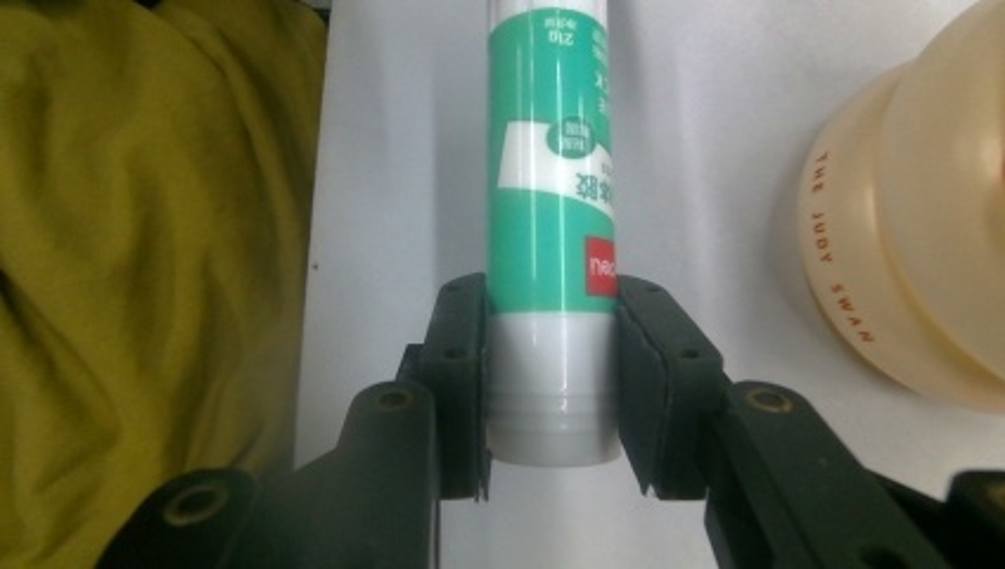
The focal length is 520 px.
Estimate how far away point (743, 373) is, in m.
0.155
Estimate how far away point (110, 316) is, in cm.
19.7
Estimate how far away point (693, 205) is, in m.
0.163
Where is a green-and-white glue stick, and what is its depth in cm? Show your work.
Location: (553, 278)
Endpoints: (491, 233), (612, 233)
Size in the image = 612 - 491 = 121 px
True size ≈ 1.9 cm
Depth = focal length · true size / size in the image = 520 · 1.9 / 121 = 8.2 cm
